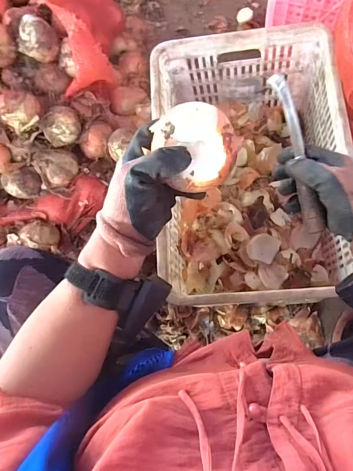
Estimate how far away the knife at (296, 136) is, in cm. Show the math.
Edge pixels: (276, 74), (317, 236)
Physical size across the line of sight ≈ 20.7 cm
Size in pixels = √((317 - 276)² + (236 - 74)²) = 167 px
Focal length ≈ 330 px
Depth = focal length · physical size / size in pixels = 330 · 20.7 / 167 = 40.9 cm
